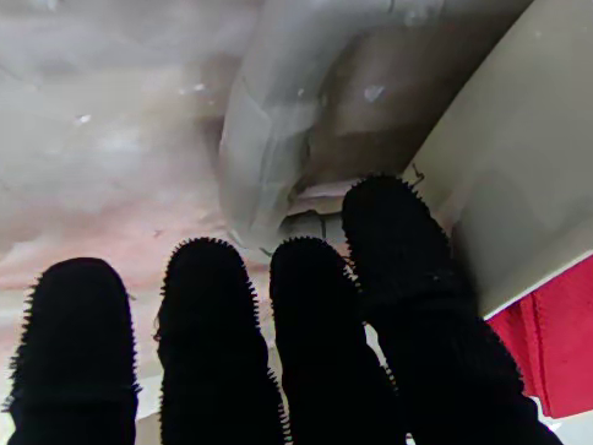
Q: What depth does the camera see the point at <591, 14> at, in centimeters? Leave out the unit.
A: 9.7
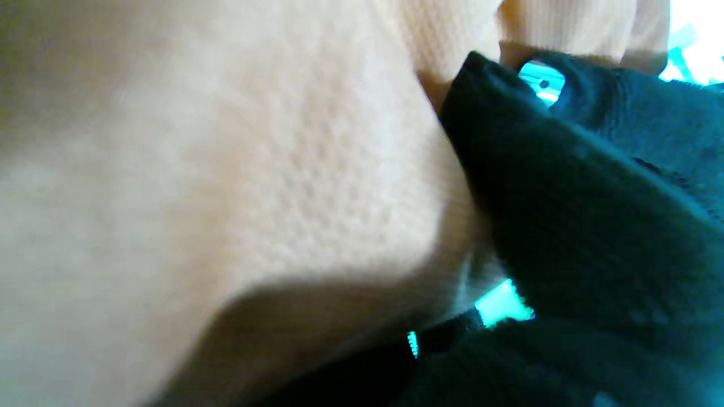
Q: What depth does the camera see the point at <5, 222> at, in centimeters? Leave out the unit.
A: 4.4
